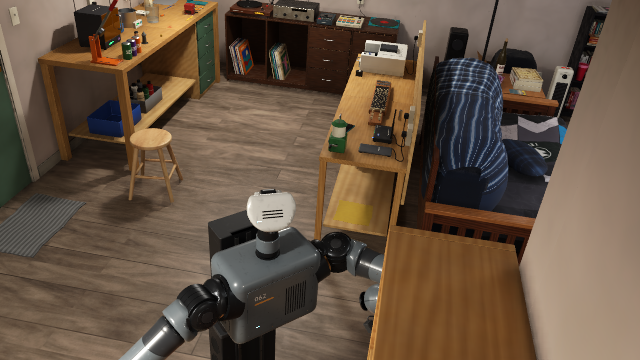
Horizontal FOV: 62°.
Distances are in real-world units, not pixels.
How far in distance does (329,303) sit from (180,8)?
3439mm

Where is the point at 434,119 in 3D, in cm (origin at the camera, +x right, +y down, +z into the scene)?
(74.3, -39.3, 348.2)

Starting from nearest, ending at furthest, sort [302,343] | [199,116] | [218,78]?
1. [302,343]
2. [199,116]
3. [218,78]

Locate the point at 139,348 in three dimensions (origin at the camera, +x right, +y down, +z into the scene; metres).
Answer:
(-0.455, 0.425, 1.352)

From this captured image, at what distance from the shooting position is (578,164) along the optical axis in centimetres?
62.7

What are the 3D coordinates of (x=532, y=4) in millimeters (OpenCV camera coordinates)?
(2175, -1796, 5492)

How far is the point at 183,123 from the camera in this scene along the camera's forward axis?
16.568ft

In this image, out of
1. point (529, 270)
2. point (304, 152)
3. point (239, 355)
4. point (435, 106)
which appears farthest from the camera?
point (304, 152)

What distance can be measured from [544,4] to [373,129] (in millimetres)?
3101

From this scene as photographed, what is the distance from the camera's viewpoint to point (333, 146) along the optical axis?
3.218 metres

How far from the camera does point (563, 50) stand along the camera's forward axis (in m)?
5.670

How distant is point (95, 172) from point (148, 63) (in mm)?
1607

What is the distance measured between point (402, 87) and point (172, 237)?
6.742ft

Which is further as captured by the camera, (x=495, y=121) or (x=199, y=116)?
(x=199, y=116)

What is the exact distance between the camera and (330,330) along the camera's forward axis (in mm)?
3040

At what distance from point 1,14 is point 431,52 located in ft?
13.529

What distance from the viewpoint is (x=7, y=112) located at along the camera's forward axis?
370.0 centimetres

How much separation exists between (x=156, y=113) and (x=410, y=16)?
288.7 cm

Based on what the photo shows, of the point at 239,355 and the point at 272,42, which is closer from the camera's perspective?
the point at 239,355

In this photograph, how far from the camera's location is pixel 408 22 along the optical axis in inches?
228.92

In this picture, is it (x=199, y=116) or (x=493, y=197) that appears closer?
(x=493, y=197)

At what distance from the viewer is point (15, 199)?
388.4 centimetres

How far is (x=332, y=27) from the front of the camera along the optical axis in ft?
17.877
